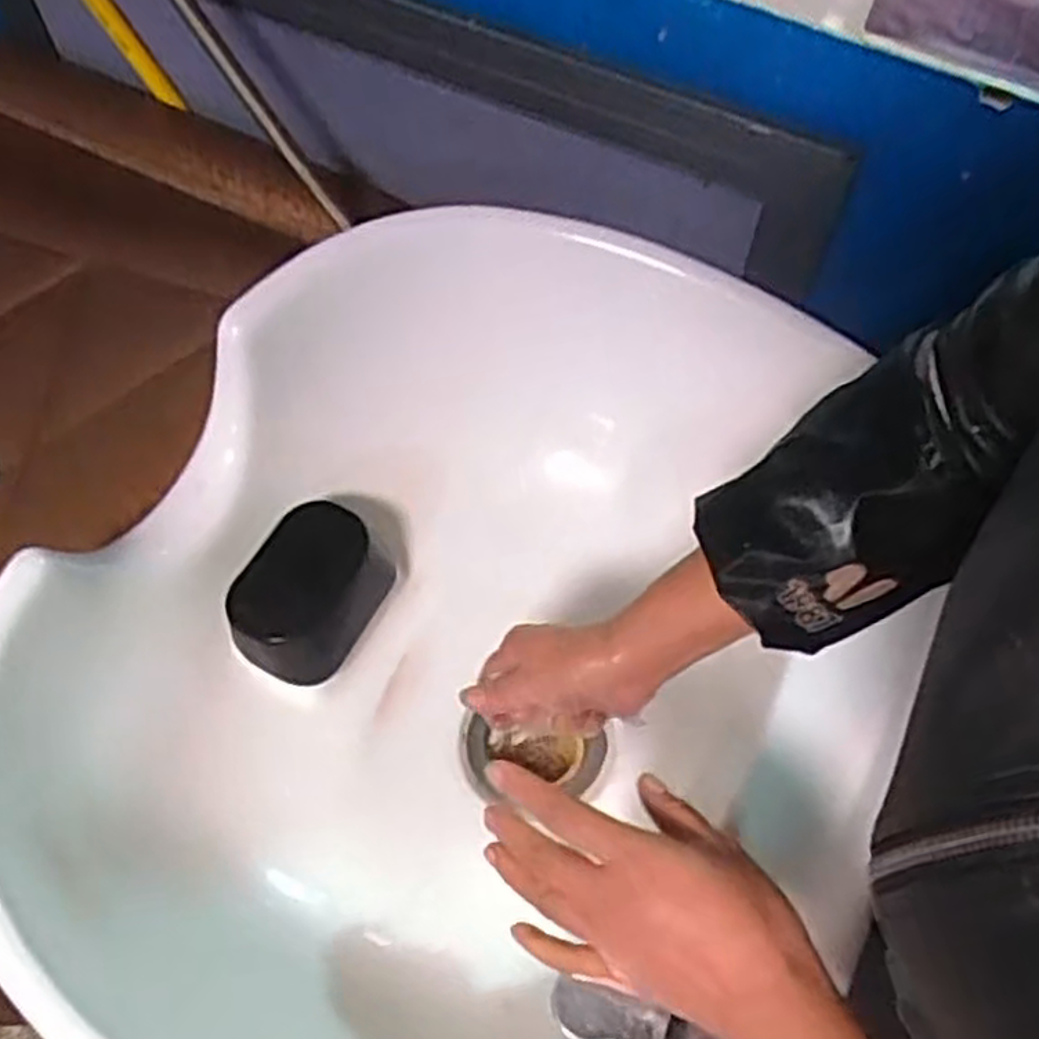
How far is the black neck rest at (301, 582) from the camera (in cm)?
69.0
